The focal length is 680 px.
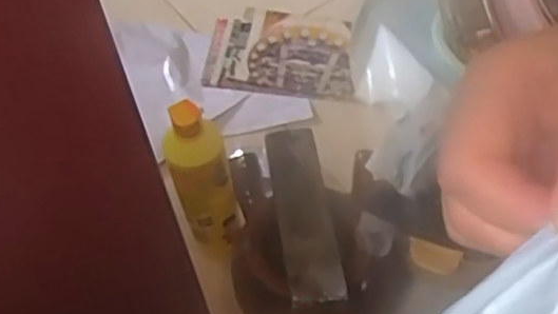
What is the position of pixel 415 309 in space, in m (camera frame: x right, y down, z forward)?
(0.160, 0.179, 0.780)

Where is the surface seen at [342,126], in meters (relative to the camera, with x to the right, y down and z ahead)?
(0.083, -0.038, 0.891)

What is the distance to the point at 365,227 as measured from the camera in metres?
0.638

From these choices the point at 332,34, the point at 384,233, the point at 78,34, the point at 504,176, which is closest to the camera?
the point at 504,176

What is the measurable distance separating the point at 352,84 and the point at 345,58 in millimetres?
47

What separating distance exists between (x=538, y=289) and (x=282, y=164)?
47.9 cm

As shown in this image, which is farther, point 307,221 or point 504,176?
point 307,221

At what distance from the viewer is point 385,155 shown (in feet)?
2.275

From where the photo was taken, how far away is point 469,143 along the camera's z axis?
0.202 m

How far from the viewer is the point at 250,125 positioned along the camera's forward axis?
35.39 inches

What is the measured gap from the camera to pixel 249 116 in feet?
2.987

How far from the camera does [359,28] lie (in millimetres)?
921

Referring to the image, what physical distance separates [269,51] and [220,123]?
0.142m

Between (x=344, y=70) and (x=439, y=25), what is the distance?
0.149 metres

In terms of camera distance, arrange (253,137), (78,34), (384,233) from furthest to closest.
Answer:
(253,137) > (384,233) > (78,34)

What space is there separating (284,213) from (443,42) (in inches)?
13.24

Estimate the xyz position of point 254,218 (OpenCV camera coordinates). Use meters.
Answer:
(-0.025, 0.064, 0.700)

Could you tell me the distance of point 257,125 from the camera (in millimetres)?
899

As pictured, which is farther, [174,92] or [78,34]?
[174,92]

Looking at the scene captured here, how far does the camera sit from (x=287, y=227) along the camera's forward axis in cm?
64.2

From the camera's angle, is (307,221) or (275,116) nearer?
(307,221)

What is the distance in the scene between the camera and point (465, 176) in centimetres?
20.2

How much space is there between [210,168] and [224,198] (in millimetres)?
72
